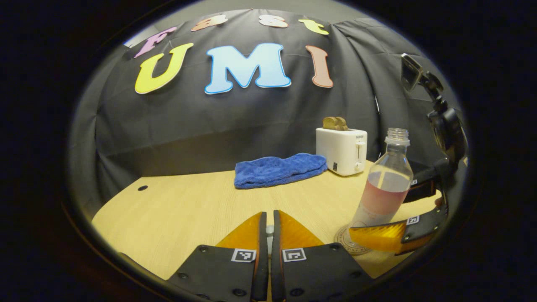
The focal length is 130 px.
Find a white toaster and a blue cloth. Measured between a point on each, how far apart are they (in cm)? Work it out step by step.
White toaster: pixel (340, 145), depth ≈ 43.5 cm
Blue cloth: pixel (271, 171), depth ≈ 51.9 cm
Offset across the image ≈ 27.4 cm
Depth offset = 51.9 − 43.5 = 8.4 cm
Distance = √(offset across the image² + depth offset²) = √(27.4² + 8.4²) = 28.7 cm
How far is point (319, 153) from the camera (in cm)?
60.2
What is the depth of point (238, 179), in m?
0.464
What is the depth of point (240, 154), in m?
0.609
